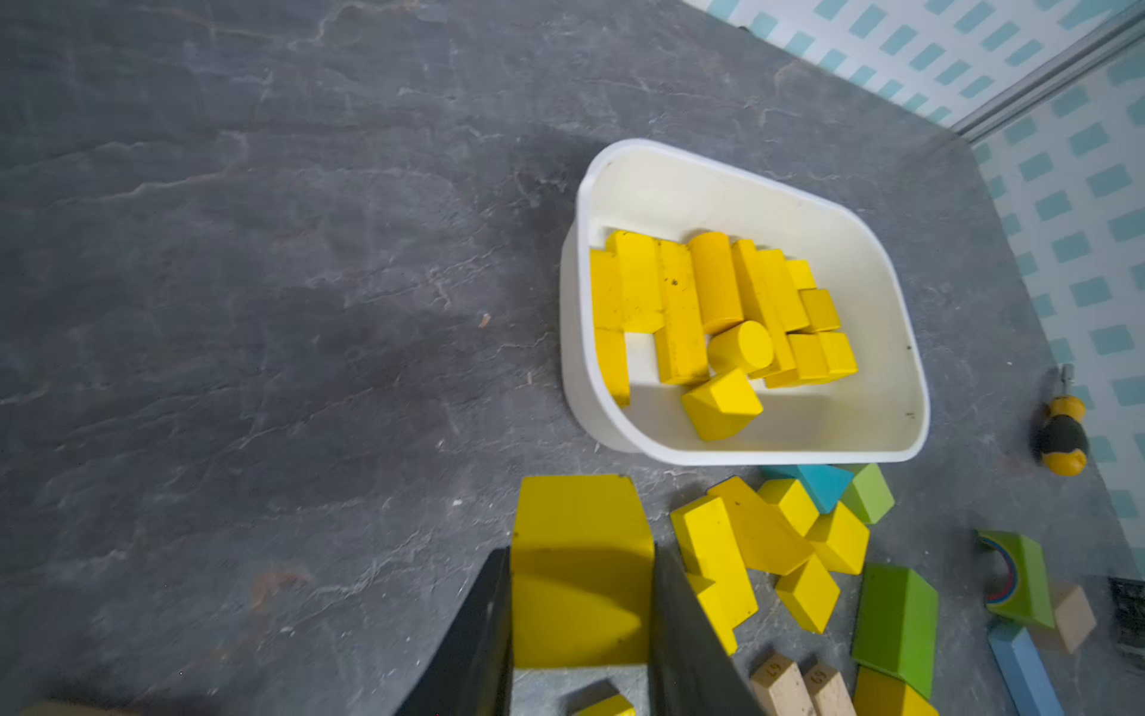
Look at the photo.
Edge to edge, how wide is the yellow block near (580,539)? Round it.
About 1 inch
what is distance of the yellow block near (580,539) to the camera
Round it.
About 3 inches
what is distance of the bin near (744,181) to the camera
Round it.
About 10 inches
